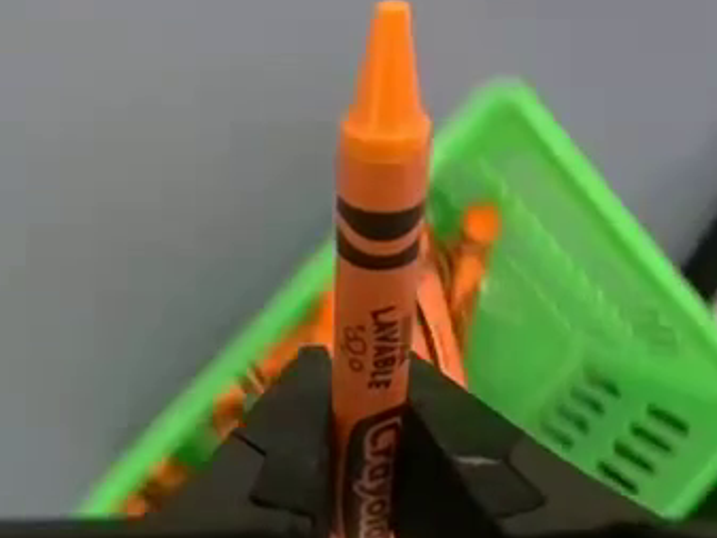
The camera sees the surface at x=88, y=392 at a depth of 19cm.
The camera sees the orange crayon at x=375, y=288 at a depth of 7cm.
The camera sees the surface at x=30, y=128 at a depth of 17cm.
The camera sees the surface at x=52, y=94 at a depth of 17cm.
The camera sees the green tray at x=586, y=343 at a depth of 22cm.
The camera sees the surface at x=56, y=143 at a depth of 17cm.
